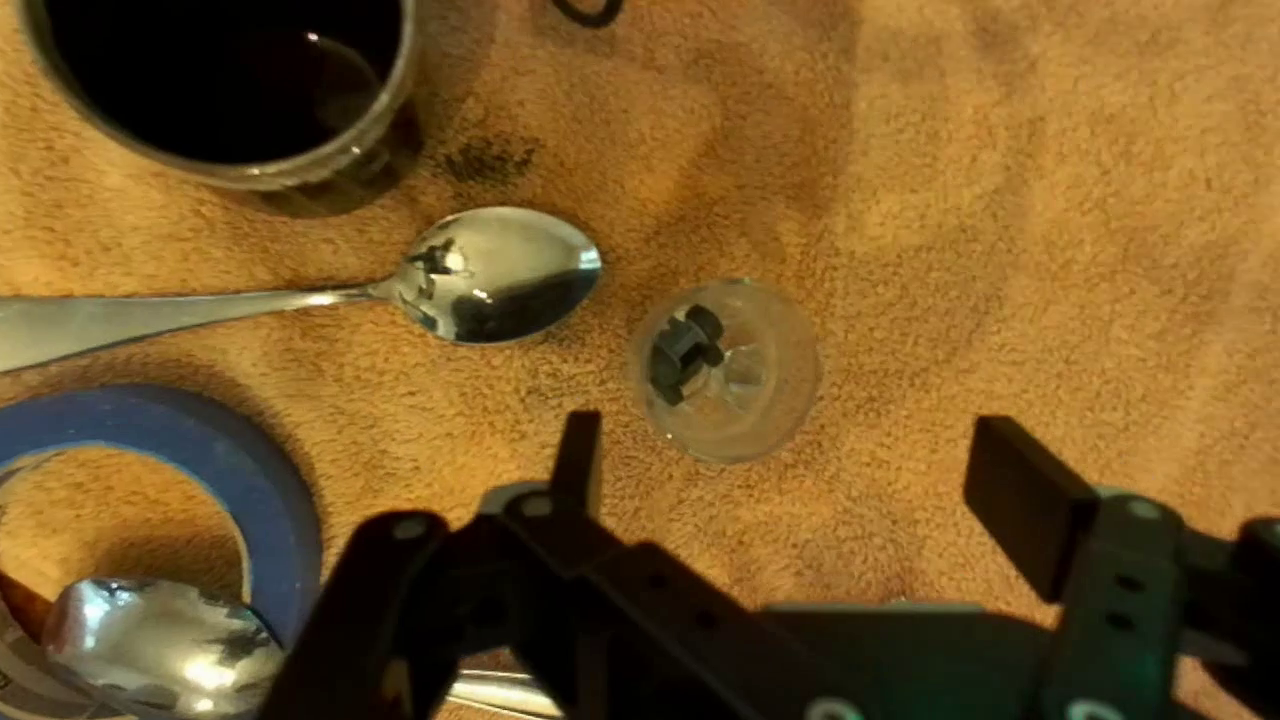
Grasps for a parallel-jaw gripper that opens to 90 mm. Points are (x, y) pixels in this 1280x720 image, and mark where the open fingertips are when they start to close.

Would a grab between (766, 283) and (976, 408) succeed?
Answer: No

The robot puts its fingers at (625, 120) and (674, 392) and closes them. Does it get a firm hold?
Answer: No

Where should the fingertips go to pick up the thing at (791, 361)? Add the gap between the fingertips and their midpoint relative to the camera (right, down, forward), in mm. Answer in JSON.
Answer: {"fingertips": [[687, 485], [728, 251]], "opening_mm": 74, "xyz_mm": [19, 2, 228]}

